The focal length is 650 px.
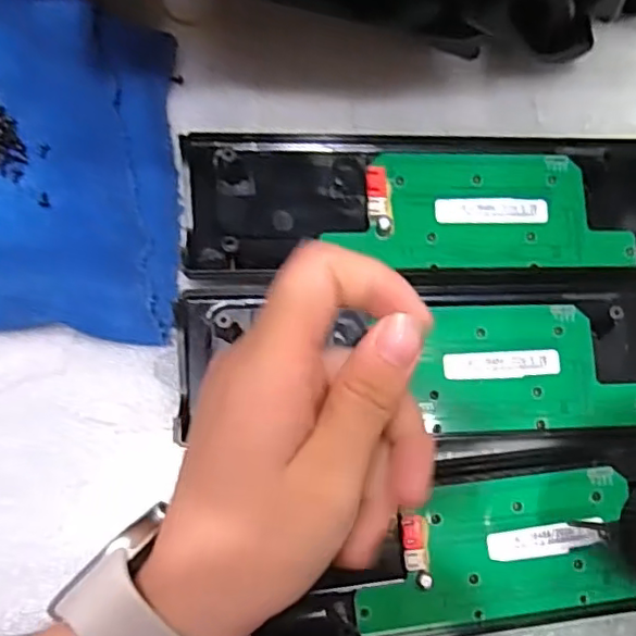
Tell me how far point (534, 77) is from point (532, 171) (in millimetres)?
54

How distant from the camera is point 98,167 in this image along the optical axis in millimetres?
291

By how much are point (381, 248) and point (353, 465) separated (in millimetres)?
124

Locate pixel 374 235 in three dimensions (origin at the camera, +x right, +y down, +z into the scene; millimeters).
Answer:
(26, -32, 282)

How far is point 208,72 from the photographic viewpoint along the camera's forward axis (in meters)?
0.315

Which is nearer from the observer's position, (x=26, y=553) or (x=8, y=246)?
(x=26, y=553)

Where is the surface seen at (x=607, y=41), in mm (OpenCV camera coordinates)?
(139, -127, 325)

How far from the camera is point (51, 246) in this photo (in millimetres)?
282

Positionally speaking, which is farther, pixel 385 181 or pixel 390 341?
pixel 385 181

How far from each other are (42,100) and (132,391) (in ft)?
0.418

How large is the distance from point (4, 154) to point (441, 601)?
0.253 metres

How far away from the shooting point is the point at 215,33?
0.323m

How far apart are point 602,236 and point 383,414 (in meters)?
0.158

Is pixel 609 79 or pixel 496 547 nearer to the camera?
pixel 496 547

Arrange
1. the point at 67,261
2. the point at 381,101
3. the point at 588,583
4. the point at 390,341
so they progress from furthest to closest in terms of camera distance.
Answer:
the point at 381,101, the point at 67,261, the point at 588,583, the point at 390,341

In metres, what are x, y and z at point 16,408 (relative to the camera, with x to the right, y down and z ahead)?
(-0.119, 0.039, 0.268)

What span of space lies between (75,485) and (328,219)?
152mm

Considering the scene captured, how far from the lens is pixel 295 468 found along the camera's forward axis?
0.173 meters

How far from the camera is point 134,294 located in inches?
10.85

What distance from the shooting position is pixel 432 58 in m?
0.327

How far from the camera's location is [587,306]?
281 millimetres

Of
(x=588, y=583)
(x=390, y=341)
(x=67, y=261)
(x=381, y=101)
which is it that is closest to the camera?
(x=390, y=341)

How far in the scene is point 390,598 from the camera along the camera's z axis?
235 mm
